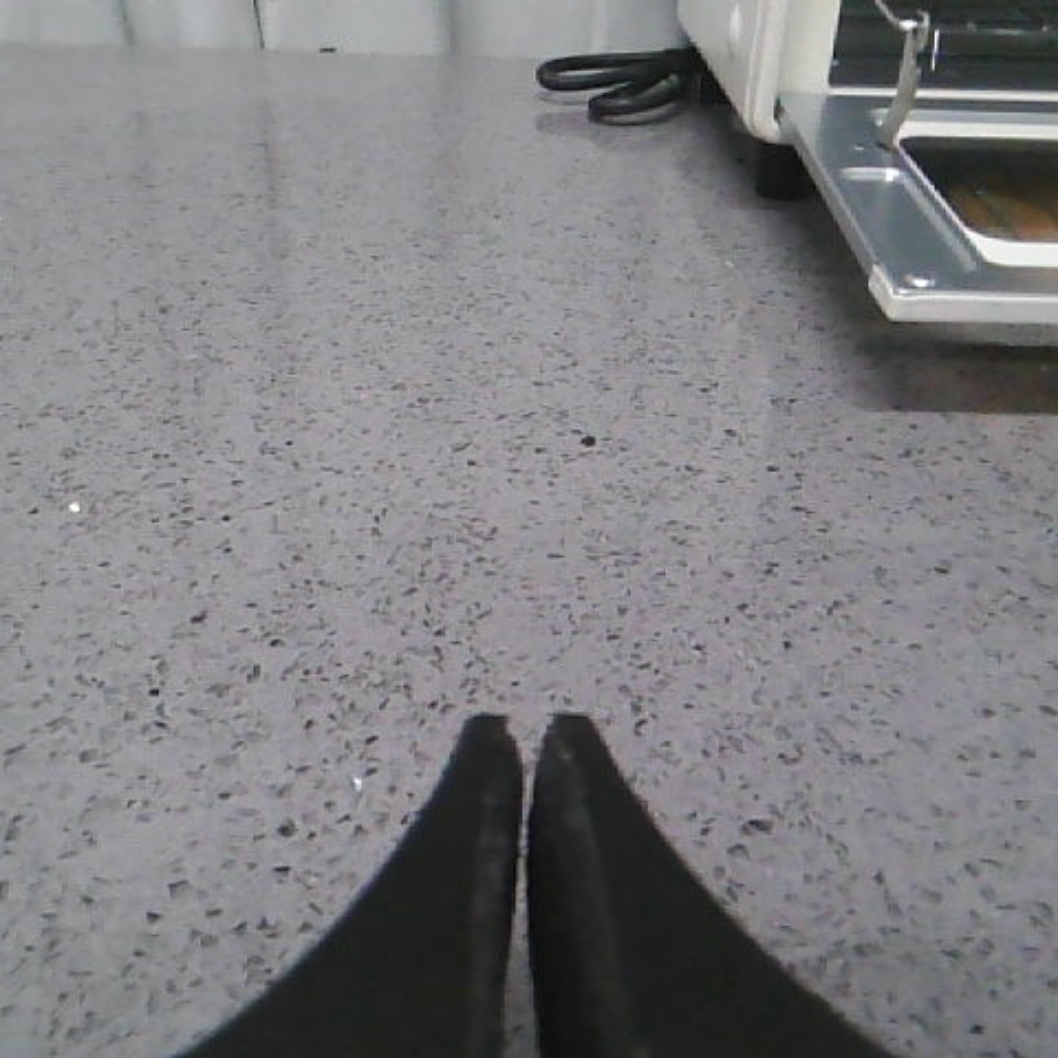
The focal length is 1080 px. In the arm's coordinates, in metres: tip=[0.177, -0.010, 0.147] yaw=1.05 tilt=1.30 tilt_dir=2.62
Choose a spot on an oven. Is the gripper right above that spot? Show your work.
Oven: pixel (937, 126)
Where the gripper would land: (512, 1016)
Error right in the picture ~ 0.135 m
Error up in the picture ~ 0.289 m
Picture right, in the arm's axes = (cos(yaw), sin(yaw)) = (cos(1.05), sin(1.05)) = (0.498, 0.867)
Picture up, in the arm's axes = (-sin(yaw), cos(yaw)) = (-0.867, 0.498)
Move = error right * picture right + error up * picture up = 0.135 * (0.498, 0.867) + 0.289 * (-0.867, 0.498) = (-0.183, 0.261) m
Goal = tip + move = (0.177, -0.010) + (-0.183, 0.261) = (-0.006, 0.251) m
Length of the move = sqrt((-0.183)**2 + 0.261**2) = 0.319 m
Lined up (within 0.02 m)? 0.319 >= 0.02, so no
